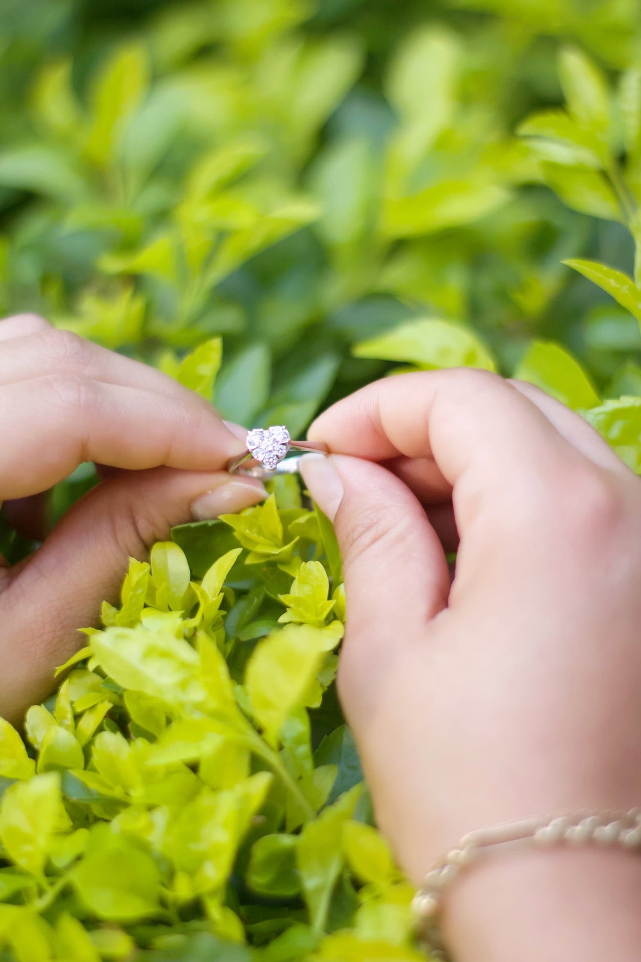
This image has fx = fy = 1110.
[request] Tell me how far it is between the yellow-green leaf at 429,345 and the ring at 271,453. (in millimetres) Digits only.
[reply] 41
[request] Could you estimate how far the ring at 271,453 is from the camera (millimetres)? Digits only.
[reply] 218
[request] How long is the ring at 271,453 in actual size (millimetres)? Digits only.
[reply] 20
[request] How far into the scene is the yellow-green leaf at 429,345, counting from the camera (millimetres)? Digits only.
[reply] 228
